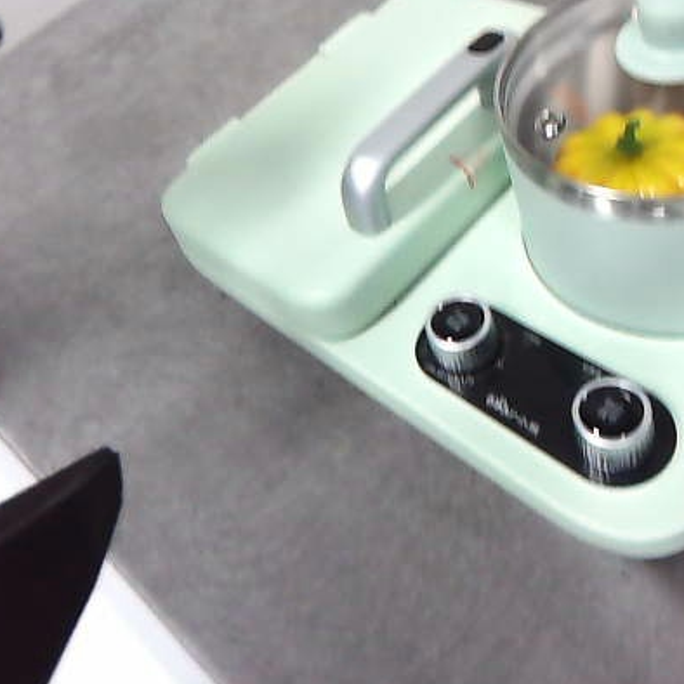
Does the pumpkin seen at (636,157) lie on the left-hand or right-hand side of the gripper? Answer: Right
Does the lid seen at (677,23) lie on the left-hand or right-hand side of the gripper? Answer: Right
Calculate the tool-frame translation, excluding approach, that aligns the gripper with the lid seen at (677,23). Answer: 10.6 cm to the right, 5.6 cm up
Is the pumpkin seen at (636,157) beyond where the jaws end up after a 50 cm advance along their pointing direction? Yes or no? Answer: No
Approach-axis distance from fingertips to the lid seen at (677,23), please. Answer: 22.3 cm
